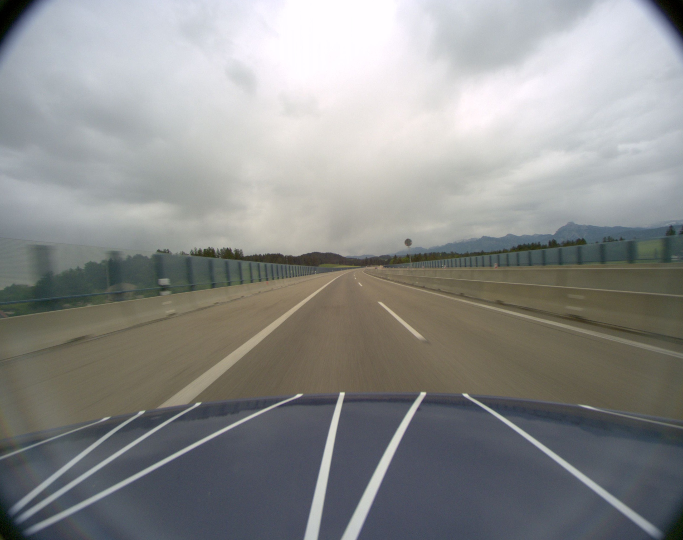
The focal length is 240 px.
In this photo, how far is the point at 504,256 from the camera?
33765 mm

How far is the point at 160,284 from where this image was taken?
1033 cm

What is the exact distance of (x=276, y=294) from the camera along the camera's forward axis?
17992 mm

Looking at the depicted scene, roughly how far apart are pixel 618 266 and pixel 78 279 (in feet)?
101

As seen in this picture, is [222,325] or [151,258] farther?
[151,258]

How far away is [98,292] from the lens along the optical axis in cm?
778

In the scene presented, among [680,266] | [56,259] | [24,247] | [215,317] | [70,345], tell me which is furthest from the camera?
[680,266]

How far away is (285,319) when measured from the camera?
829 cm

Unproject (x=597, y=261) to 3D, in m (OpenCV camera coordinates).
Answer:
(22.30, -1.00, 21.00)

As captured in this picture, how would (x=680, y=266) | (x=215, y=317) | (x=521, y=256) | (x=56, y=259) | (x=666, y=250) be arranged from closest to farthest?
(x=56, y=259) < (x=215, y=317) < (x=680, y=266) < (x=666, y=250) < (x=521, y=256)

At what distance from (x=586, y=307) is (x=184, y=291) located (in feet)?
49.6

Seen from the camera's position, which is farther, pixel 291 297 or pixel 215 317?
pixel 291 297

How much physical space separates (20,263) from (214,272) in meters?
8.43

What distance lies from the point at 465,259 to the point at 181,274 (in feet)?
147

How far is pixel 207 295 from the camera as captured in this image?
1136cm

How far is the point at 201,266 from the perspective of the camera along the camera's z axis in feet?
44.3

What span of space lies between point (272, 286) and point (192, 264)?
28.6 feet

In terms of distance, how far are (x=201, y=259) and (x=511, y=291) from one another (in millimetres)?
14892

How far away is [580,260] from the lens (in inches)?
886

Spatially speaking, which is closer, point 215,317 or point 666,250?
point 215,317

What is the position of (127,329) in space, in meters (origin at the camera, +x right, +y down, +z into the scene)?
(-6.24, 1.64, 6.96)

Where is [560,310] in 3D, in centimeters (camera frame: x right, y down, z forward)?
(617, 106, 682)

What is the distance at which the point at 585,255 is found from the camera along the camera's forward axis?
22.1 meters
